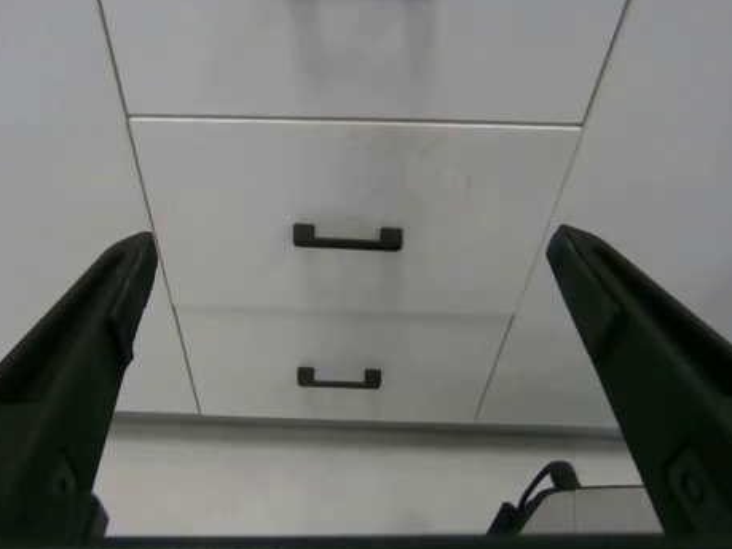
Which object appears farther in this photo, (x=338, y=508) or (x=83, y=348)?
(x=338, y=508)

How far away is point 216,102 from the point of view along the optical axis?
15.92 inches

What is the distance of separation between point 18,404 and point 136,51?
371 millimetres

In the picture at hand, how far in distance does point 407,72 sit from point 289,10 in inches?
3.87

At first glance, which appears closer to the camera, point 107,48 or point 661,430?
point 661,430

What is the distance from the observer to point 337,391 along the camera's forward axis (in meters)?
0.647

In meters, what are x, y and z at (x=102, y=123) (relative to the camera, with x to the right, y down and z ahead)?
(-0.215, -0.123, 0.408)

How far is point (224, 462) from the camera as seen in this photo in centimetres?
69.9

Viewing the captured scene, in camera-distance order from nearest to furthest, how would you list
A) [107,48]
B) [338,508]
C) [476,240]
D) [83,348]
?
[83,348]
[107,48]
[476,240]
[338,508]

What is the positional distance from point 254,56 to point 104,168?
0.546 ft

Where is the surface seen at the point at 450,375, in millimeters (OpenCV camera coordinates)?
(100, 123, 638)

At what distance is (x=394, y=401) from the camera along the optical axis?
0.664 meters

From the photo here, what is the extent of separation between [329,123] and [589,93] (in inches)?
8.03

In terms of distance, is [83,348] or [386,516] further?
[386,516]

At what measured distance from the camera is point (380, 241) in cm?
48.6

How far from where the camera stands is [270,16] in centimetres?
36.8

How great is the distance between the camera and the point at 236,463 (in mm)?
700

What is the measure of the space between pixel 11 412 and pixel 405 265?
0.460 meters

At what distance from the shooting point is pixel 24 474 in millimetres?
65

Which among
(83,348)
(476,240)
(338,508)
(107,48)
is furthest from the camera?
(338,508)

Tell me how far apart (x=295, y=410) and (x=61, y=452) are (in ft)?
1.993

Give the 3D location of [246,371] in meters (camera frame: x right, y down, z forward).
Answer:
(-0.143, 0.116, 0.611)

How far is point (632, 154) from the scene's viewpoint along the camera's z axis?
18.17 inches
